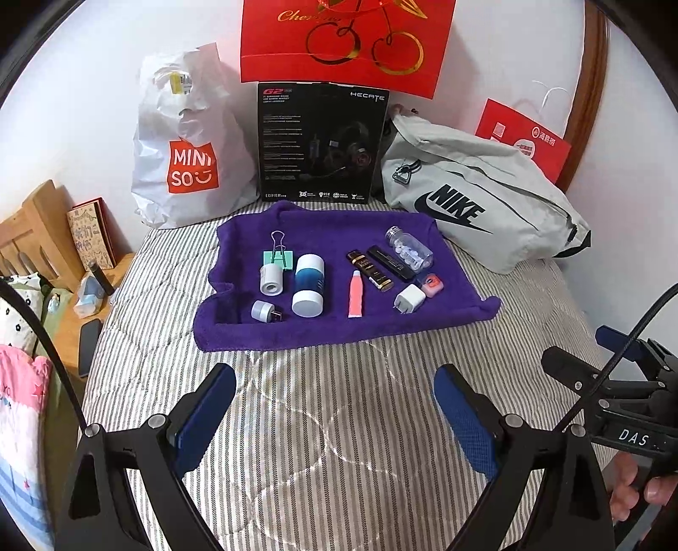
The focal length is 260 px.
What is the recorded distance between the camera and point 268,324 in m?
0.266

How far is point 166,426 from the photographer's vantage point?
2.51 inches

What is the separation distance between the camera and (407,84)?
0.299 m

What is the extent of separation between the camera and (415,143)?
0.357 m

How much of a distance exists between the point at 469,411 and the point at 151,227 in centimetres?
55.0

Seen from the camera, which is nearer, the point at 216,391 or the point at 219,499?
the point at 216,391

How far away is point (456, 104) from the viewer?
39.7 centimetres

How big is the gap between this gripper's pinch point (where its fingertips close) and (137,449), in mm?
100

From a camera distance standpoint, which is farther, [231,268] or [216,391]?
[231,268]

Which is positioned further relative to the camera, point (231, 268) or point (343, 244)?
point (343, 244)

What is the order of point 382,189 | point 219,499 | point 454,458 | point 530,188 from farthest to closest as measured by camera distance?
point 382,189, point 530,188, point 454,458, point 219,499

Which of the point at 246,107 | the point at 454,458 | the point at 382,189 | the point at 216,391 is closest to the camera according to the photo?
the point at 216,391

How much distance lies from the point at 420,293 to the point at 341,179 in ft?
0.872

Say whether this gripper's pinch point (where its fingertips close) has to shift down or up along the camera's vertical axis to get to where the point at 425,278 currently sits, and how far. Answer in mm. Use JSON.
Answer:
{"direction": "up", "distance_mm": 56}

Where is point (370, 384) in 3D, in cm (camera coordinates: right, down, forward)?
(3.8, 9.9, 27.2)

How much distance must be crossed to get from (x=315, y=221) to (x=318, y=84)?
0.752ft

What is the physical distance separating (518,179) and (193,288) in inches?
21.08

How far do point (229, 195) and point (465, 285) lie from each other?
40.2 cm

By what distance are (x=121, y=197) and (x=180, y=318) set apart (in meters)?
0.489

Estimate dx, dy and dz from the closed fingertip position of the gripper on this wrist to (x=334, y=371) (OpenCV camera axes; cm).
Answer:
(0.0, 5.1, 14.8)

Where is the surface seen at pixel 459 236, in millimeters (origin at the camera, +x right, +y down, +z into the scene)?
(217, -100, 411)

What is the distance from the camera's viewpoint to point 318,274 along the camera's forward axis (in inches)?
12.41

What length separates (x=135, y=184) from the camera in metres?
0.330

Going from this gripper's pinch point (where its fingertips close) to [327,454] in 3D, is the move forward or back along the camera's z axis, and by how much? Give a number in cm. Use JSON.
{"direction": "forward", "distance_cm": 8.8}

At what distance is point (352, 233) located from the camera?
16.38 inches

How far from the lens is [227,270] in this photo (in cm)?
31.2

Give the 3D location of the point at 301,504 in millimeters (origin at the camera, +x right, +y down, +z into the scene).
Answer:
(-32, 197, 183)
